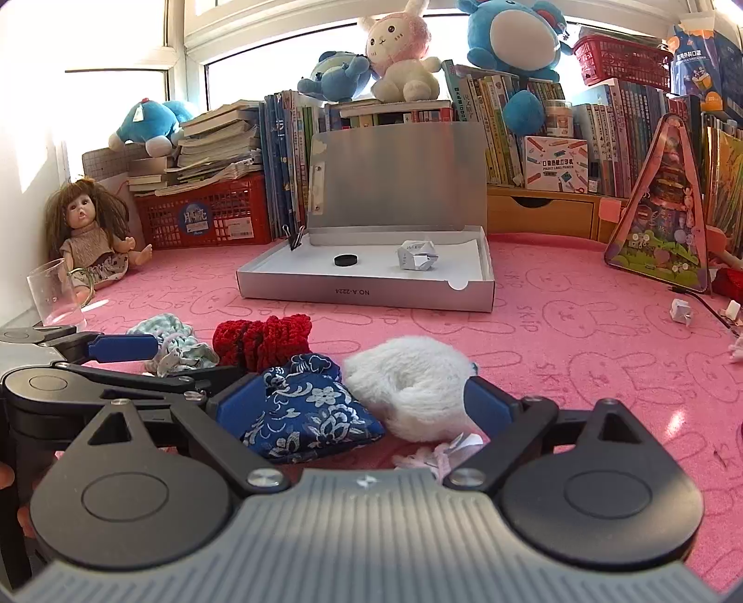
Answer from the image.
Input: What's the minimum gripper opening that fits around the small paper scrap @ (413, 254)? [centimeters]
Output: 5 centimeters
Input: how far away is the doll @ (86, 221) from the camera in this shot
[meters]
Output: 0.49 meters
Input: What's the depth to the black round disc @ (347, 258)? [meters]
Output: 0.50 meters
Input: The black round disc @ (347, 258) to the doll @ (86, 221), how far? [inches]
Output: 20 inches
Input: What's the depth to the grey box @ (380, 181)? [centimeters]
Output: 58 centimeters
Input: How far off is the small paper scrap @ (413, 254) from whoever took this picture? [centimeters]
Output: 44 centimeters
